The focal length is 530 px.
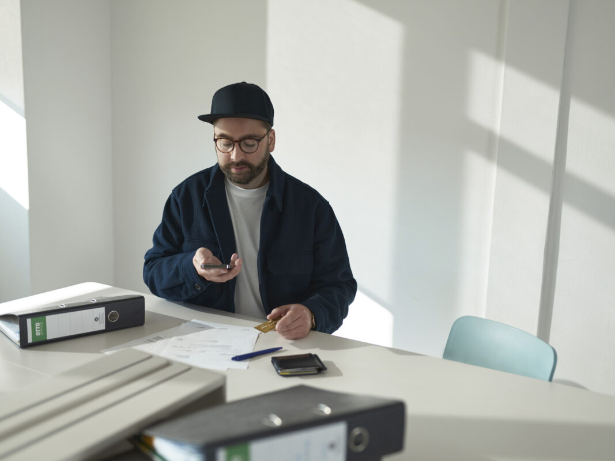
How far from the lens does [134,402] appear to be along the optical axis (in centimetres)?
91

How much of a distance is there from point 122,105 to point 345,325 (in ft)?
7.80

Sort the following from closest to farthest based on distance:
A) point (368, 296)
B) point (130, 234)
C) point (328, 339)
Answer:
point (328, 339) < point (368, 296) < point (130, 234)

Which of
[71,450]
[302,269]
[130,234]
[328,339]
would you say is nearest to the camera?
[71,450]

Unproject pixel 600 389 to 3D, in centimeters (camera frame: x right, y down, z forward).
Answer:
(157, 85, 279)

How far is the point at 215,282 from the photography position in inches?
78.9

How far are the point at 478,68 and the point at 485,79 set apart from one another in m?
0.07

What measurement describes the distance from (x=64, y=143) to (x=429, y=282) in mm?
2708

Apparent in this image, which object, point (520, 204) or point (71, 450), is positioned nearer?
point (71, 450)

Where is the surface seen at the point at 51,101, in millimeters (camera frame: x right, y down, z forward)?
(-1751, -880, 3666)

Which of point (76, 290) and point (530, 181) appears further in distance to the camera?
point (530, 181)

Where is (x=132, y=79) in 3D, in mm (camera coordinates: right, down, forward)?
(-1314, -1131, 4009)

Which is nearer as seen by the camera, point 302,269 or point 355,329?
point 302,269

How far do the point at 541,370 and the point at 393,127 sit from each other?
183cm

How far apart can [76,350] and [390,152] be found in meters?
2.13

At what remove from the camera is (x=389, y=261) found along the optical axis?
324 centimetres

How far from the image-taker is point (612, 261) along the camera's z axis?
2.69 metres

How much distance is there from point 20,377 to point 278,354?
0.70m

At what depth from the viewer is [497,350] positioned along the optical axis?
6.05 feet

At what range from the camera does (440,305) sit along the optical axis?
3.12m

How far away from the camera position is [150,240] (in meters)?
4.09

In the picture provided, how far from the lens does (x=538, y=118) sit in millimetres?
2726

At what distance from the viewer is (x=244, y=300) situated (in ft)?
7.24
